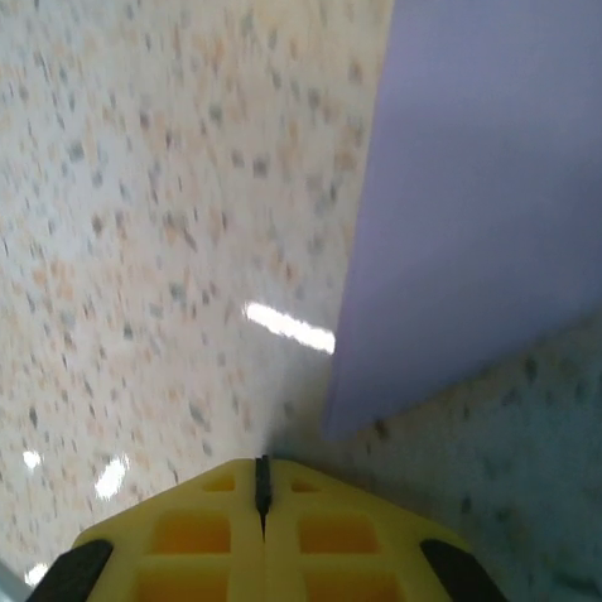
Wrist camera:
In end-effector coordinates, the vertical delta from the gripper's pointing axis to the purple paper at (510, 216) is 0.054 meters up.
The purple paper appears at a camera distance of 0.063 meters.
To be in line with the purple paper, the fingertips should slide 0.031 meters right.
